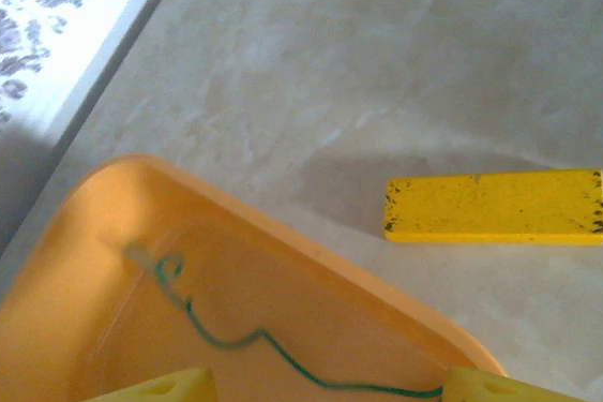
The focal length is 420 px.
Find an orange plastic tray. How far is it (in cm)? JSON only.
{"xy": [85, 327], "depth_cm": 24.7}
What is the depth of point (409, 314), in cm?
13.2
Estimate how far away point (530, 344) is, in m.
0.175
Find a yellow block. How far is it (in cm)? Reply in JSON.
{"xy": [554, 206], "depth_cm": 17.2}
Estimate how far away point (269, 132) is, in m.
0.261
